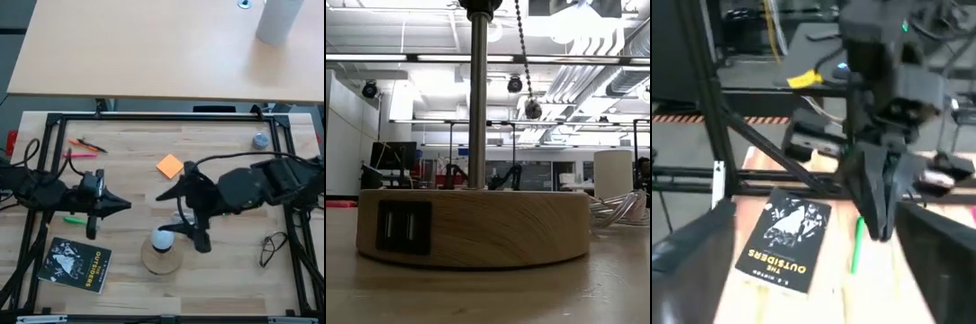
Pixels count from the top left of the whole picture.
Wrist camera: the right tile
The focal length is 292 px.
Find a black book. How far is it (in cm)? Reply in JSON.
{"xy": [787, 242], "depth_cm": 57.7}
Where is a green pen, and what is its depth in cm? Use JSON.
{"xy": [856, 245], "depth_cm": 58.0}
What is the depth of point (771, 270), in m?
0.532
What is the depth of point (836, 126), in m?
0.286
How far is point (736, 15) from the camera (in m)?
3.146
